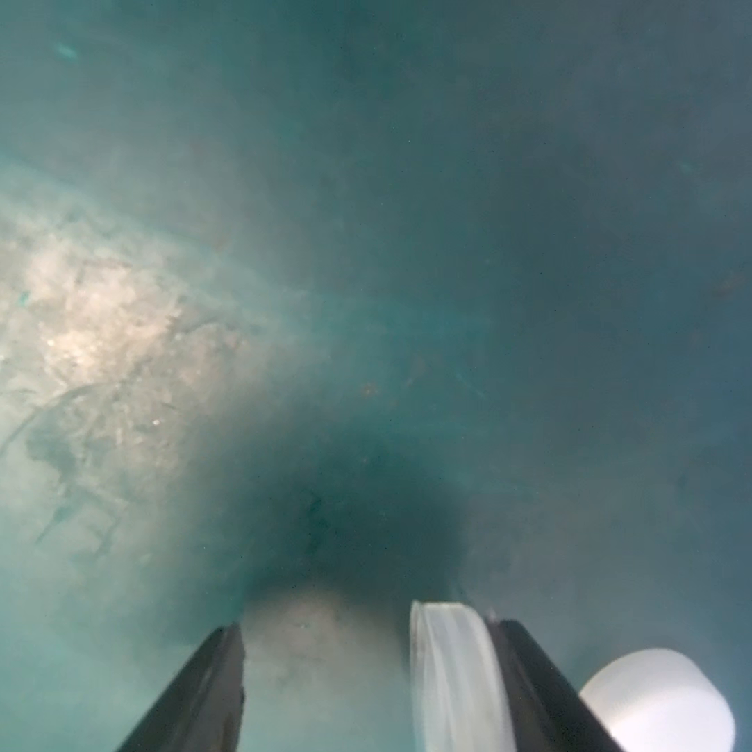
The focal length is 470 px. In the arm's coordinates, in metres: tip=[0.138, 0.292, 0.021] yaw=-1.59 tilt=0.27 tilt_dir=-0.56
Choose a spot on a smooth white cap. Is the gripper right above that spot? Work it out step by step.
Smooth white cap: at (654, 698)
Spot straight below the gripper: (351, 616)
Error right in the picture: about 0.072 m
Error up in the picture: about -0.022 m
Picture right, in the arm's axes = (cos(yaw), sin(yaw)) = (cos(-1.59), sin(-1.59)) = (-0.019, -1.000)
Picture up, in the arm's axes = (-sin(yaw), cos(yaw)) = (1.000, -0.019)
Move = error right * picture right + error up * picture up = 0.072 * (-0.019, -1.000) + (-0.022) * (1.000, -0.019) = (-0.023, -0.072) m
New position = tip + move = (0.138, 0.292) + (-0.023, -0.072) = (0.115, 0.220) m
Length of the move = sqrt((-0.023)^2 + (-0.072)^2) = 0.076 m
Lined up (within 0.02 m)? 0.076 >= 0.02, so no
